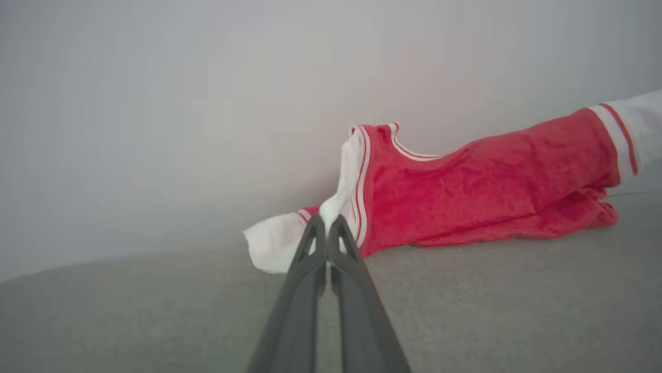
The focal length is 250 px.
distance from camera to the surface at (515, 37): 25.5 centimetres
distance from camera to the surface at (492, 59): 26.8 centimetres
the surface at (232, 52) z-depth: 23.6 centimetres
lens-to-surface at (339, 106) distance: 28.5 centimetres
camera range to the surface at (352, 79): 26.6 centimetres
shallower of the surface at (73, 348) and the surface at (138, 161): the surface at (73, 348)
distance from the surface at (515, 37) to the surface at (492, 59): 2.9 centimetres
